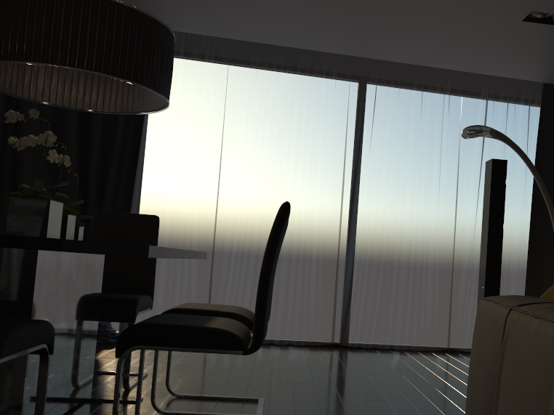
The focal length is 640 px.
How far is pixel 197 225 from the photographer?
565 centimetres

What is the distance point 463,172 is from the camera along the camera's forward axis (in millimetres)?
5880

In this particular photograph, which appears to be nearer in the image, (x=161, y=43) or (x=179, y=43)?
(x=161, y=43)

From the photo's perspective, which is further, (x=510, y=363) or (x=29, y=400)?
(x=29, y=400)

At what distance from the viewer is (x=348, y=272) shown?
5715 mm

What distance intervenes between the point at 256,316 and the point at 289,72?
3820mm

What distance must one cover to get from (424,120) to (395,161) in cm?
50

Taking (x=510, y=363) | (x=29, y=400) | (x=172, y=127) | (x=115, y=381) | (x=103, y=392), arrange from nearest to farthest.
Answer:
(x=510, y=363)
(x=115, y=381)
(x=29, y=400)
(x=103, y=392)
(x=172, y=127)

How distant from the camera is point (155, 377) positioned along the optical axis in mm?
3002

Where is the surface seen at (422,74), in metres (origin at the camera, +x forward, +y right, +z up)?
(5.91, 1.36, 1.25)

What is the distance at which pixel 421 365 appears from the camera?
487 centimetres

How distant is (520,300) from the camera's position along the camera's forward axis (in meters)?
2.01

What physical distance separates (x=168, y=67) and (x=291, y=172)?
291cm

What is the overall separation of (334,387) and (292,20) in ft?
8.64

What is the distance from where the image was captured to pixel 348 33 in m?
4.87

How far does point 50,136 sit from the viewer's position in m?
2.89

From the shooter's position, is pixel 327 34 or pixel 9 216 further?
pixel 327 34

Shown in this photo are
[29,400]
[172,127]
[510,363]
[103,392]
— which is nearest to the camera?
[510,363]

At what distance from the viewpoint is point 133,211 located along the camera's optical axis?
5577 millimetres

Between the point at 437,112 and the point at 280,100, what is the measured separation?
1.47 m

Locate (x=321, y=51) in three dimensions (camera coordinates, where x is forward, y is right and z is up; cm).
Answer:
(535, 38, 130)

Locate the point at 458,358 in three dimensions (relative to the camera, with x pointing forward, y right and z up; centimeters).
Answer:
(540, 157, -132)

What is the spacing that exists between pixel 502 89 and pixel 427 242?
65.5 inches
